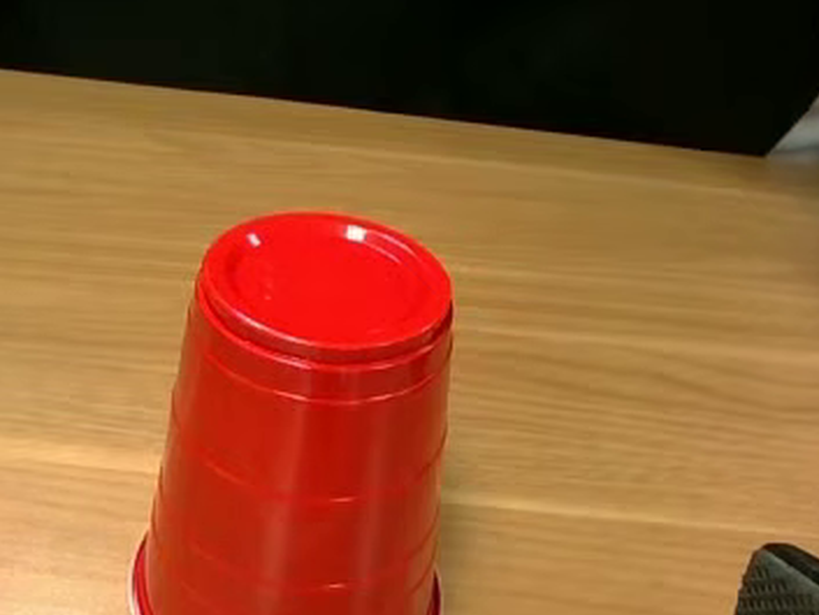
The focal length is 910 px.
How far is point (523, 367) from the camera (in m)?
0.388
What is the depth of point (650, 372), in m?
0.394
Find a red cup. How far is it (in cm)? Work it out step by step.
Location: (284, 572)
Endpoints: (163, 463), (437, 474)
Size in the image = sqrt((437 - 163)^2 + (474 - 463)^2) = 274 px
Real size: about 7.0 cm
Depth = focal length * real size / size in the image = 910 * 7.0 / 274 = 23.2 cm
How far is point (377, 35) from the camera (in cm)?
63.4
